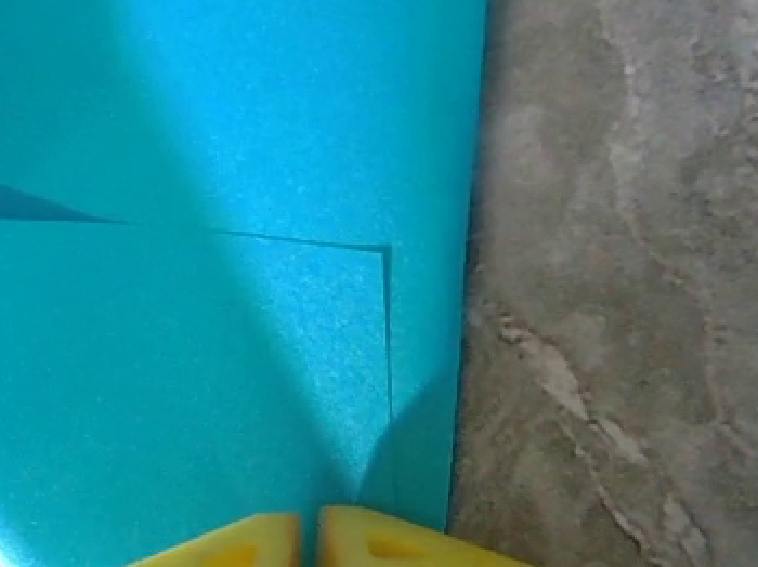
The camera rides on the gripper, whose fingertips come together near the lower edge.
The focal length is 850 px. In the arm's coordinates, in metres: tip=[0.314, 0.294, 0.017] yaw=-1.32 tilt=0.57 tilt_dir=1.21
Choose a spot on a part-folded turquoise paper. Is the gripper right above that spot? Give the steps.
Part-folded turquoise paper: pixel (115, 89)
Where the gripper would land: (319, 548)
Offset right in the picture ≈ -0.023 m
Offset up in the picture ≈ 0.051 m
Picture right, in the arm's axes = (cos(yaw), sin(yaw)) = (cos(-1.32), sin(-1.32)) = (0.248, -0.969)
Picture up, in the arm's axes = (-sin(yaw), cos(yaw)) = (0.969, 0.248)
Move = offset right · picture right + offset up · picture up = -0.023 · (0.248, -0.969) + 0.051 · (0.969, 0.248) = (0.044, 0.035) m
Target = tip + move = (0.314, 0.294) + (0.044, 0.035) = (0.358, 0.329) m
Distance to move = √(0.044² + 0.035²) = 0.056 m
Lined up (within 0.02 m)? 0.056 ≥ 0.02, so no
